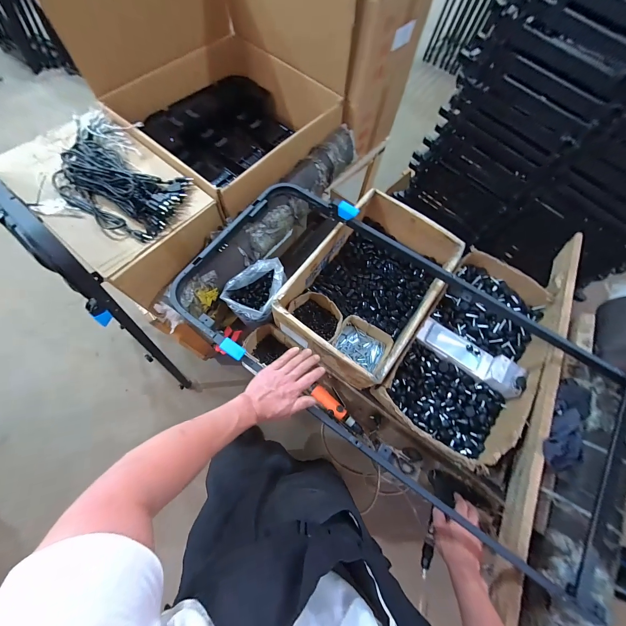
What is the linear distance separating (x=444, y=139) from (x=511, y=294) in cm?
97.7

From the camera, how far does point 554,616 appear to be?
1.638 feet

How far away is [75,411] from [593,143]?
2.61 metres

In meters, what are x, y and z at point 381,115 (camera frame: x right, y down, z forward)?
(0.275, -0.789, 1.070)

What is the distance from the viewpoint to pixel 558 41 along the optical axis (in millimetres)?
996

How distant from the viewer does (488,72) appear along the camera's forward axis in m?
1.25

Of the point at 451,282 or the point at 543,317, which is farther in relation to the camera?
the point at 543,317

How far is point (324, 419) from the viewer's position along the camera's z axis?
1.869 ft

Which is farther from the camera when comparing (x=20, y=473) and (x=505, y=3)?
(x=20, y=473)

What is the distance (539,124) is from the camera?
1.13 metres

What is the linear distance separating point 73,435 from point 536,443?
1919 mm

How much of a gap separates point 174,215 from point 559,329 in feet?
3.68

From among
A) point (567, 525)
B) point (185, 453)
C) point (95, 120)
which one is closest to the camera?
point (185, 453)

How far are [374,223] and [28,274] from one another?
77.47 inches

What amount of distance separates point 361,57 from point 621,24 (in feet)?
2.96

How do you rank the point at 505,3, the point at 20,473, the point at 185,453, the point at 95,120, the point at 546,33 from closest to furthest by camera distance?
the point at 185,453 → the point at 95,120 → the point at 505,3 → the point at 546,33 → the point at 20,473

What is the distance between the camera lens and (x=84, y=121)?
2.578 ft

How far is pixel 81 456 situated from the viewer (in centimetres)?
133.7

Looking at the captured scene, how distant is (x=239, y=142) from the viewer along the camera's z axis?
40.80 inches

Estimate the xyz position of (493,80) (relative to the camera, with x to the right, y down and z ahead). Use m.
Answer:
(0.846, -1.089, 1.253)

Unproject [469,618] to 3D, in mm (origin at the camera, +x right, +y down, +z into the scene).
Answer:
(272, 532, 466)

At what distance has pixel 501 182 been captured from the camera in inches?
52.84

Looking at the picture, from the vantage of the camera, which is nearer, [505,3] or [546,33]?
[505,3]
